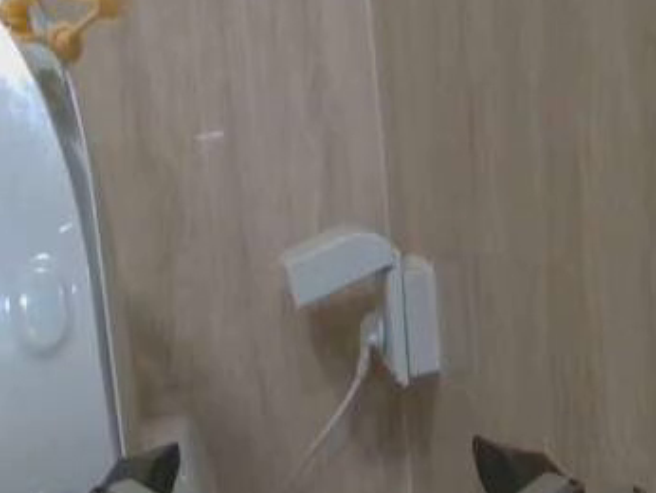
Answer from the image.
what depth is the surface at (50, 372) at 38.0 cm.
Along the viewing direction, how far away is the surface at (516, 283)? 48.0 cm.
Please determine how far apart the surface at (440, 416) and the surface at (50, 372) are. 42.8 cm.
Which is nearer in depth, the surface at (179, 54) or the surface at (651, 171)? The surface at (651, 171).
between the surface at (440, 416) and the surface at (262, 232) which is further from camera The surface at (262, 232).
Could you tell me how far apart the surface at (516, 283) and the surface at (651, 171) really are? 16.5 cm.
From this vantage point, how far off is the surface at (63, 262)? 39.7 cm.
